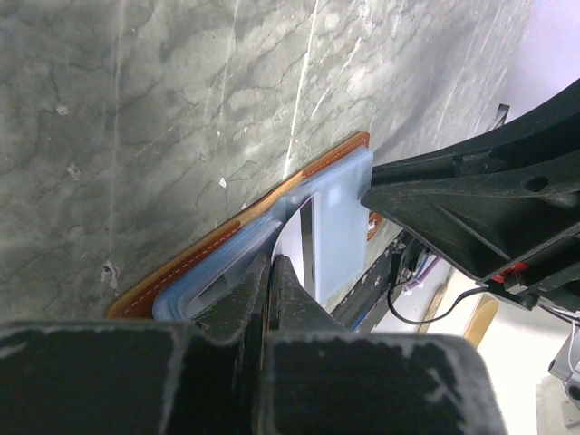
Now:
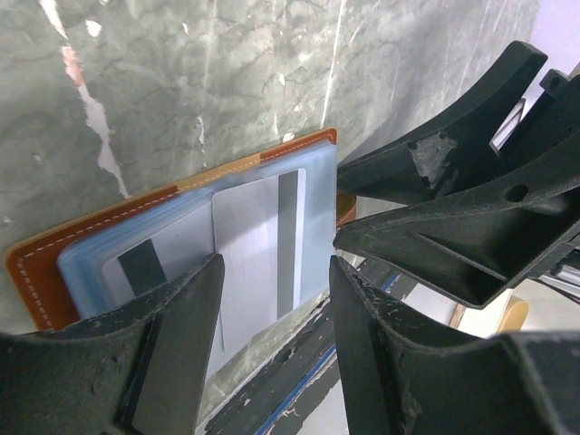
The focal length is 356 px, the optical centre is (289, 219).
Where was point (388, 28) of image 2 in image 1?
[361, 85]
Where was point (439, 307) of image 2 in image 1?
[411, 316]
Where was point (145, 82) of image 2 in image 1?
[15, 253]
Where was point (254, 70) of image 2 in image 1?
[182, 185]
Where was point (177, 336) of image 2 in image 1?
on the gripper
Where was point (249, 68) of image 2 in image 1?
[175, 185]
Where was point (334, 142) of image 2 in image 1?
moved
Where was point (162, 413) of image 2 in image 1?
on the gripper
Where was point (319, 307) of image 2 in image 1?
hidden
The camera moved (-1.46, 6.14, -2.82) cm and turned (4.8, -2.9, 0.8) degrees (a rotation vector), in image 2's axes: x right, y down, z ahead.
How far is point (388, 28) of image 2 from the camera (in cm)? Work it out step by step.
Match in image 1: (361, 85)
Lens distortion: small
Corrected for the turn = (361, 85) rotated by (-4.8, 2.9, -0.8) degrees = (376, 116)
Disparity in y = 116 − 28 = 88 px
Pixels from centre = 116 − 219 = -103 px
Depth = (focal length × move down − pixels from centre × move ahead) / disparity = (356 × 6.14 − (-103) × (-2.82)) / 88 = (2185.84 − 290.46) / 88 = 1895.38 / 88 = 21.5 cm
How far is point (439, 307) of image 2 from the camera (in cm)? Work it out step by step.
Match in image 1: (411, 316)
Lens distortion: small
Corrected for the turn = (411, 316) rotated by (-4.8, 2.9, -0.8) degrees = (437, 349)
Disparity in y = 349 − 307 = 42 px
Pixels from centre = 349 − 219 = 130 px
Depth = (focal length × move down − pixels from centre × move ahead) / disparity = (356 × 6.14 − 130 × (-2.82)) / 42 = (2185.84 − (-366.6)) / 42 = 2552.44 / 42 = 60.8 cm
